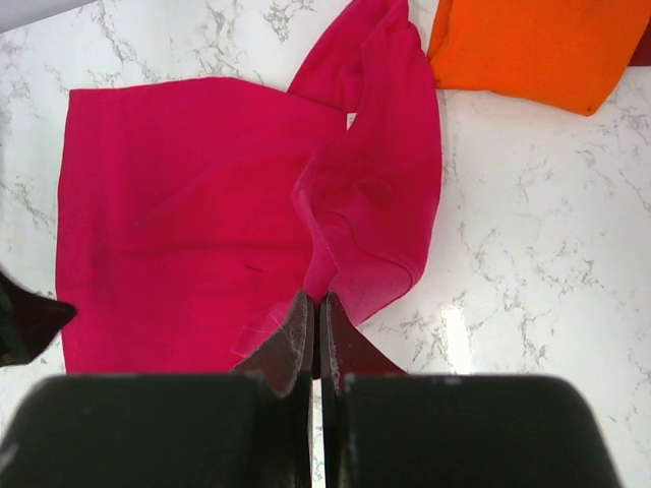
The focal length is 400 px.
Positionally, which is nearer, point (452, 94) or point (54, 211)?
point (452, 94)

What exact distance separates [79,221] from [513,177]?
1.752ft

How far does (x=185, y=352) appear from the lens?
0.476 m

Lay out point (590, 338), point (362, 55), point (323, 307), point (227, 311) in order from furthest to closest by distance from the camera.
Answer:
point (227, 311) → point (362, 55) → point (590, 338) → point (323, 307)

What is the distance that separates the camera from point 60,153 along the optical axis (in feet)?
1.785

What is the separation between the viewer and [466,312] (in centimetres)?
40.7

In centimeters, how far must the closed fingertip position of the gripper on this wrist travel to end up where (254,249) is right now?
32.4

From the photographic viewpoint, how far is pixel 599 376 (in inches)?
14.77

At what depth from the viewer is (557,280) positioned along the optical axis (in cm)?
39.0

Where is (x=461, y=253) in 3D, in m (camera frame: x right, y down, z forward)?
(0.143, 0.009, 0.413)

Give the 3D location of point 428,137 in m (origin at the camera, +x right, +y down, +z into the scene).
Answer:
(0.106, -0.108, 0.401)

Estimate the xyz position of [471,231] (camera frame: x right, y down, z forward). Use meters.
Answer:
(0.153, -0.014, 0.412)

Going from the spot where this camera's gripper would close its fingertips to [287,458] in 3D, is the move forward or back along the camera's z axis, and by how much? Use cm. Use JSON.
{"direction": "back", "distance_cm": 9.1}

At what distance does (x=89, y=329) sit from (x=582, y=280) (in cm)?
57.4

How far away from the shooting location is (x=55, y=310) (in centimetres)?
39.7

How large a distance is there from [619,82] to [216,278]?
474 mm

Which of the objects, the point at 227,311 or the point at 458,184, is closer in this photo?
the point at 458,184

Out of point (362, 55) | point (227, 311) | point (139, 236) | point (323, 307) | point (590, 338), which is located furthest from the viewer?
point (139, 236)

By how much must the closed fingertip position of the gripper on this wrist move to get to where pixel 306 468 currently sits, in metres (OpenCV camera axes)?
(-0.001, 0.019, -0.079)

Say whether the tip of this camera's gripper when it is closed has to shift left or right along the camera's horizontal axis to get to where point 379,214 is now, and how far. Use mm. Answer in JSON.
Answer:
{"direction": "right", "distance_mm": 55}

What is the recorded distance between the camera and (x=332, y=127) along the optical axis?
1.444ft

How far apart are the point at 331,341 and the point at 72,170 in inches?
22.41

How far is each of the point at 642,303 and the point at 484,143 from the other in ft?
0.700

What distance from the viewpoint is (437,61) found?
408mm

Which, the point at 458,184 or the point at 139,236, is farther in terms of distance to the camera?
the point at 139,236

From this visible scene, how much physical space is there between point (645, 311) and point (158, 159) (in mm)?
558

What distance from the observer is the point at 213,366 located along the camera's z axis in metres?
0.466
